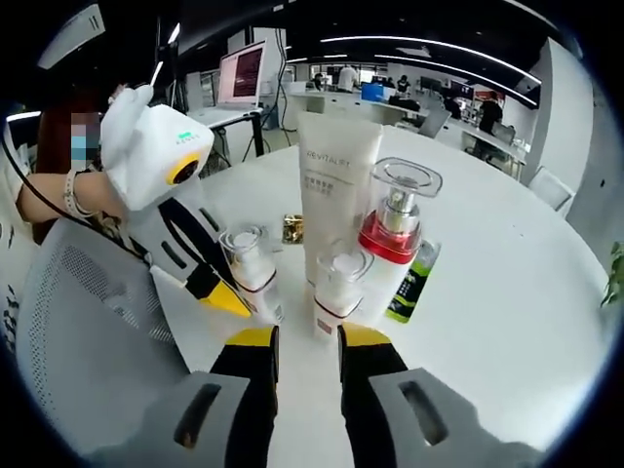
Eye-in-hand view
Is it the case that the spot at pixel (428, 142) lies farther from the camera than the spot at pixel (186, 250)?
yes
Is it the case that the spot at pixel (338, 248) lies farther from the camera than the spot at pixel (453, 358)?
no
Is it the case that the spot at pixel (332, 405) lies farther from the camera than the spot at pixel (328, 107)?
no
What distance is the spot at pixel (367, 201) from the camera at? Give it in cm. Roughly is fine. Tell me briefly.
Looking through the camera, the spot at pixel (367, 201) is about 12 cm away.
